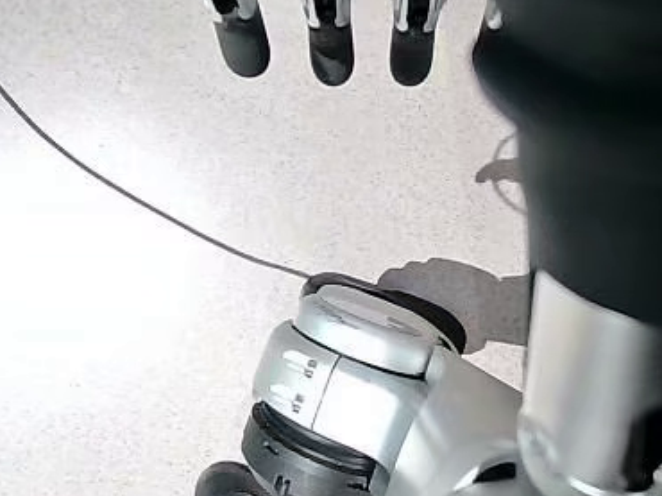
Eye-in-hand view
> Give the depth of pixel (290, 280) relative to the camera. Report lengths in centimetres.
In camera coordinates, pixel (290, 280) has a depth of 65.2 centimetres.
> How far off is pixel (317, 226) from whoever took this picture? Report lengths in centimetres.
The z-distance from the camera to pixel (317, 226) is 65.6 centimetres.
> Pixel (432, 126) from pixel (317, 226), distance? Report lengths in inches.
The real-world distance between pixel (432, 126) and pixel (317, 226) is approximately 7.5 inches.
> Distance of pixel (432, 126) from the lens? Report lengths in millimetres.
Pixel (432, 126) appears at a camera distance of 666 millimetres.
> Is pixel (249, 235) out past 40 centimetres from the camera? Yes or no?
yes
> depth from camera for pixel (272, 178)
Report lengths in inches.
From the viewpoint of this photo, pixel (272, 178) is 25.8 inches away.
